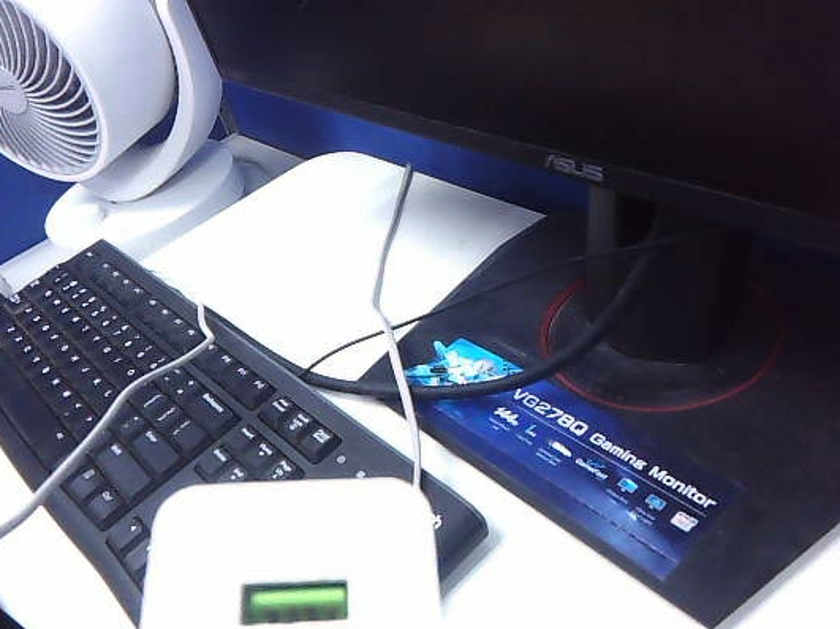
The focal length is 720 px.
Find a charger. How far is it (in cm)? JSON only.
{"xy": [290, 625], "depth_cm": 8.5}
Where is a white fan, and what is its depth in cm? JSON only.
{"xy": [41, 87], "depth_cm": 60.9}
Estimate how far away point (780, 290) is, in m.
0.40
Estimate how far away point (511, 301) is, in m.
0.45
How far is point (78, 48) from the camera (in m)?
0.56
